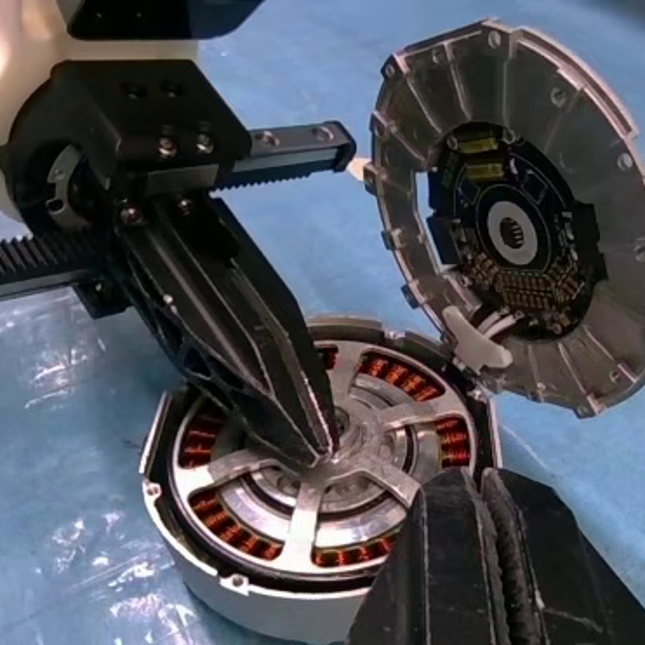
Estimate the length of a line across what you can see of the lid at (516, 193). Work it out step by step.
True size ≈ 8.6 cm
Edge pixels: (453, 31), (600, 411)
Size in pixels = √((600 − 453)² + (411 − 31)²) = 407 px
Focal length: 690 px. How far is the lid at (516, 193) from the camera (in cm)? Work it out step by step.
Distance from the camera = focal length × true size / size in pixels = 690 × 8.6 / 407 = 14.6 cm
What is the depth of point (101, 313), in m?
0.187
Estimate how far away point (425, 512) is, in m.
0.079
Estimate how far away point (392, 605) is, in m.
0.070
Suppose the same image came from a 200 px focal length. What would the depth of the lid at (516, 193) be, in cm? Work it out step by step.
Distance from the camera = focal length × true size / size in pixels = 200 × 8.6 / 407 = 4.2 cm
